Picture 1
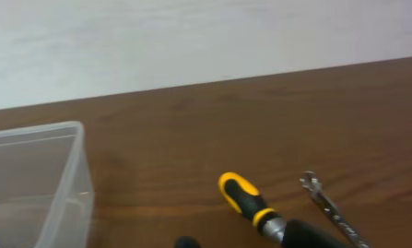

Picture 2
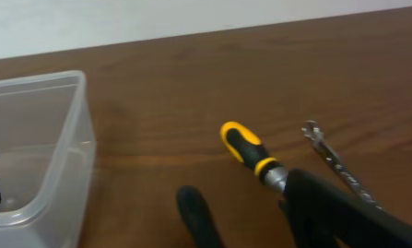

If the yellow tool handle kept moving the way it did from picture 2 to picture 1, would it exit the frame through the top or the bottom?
the bottom
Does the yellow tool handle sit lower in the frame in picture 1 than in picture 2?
yes
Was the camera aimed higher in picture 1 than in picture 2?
yes
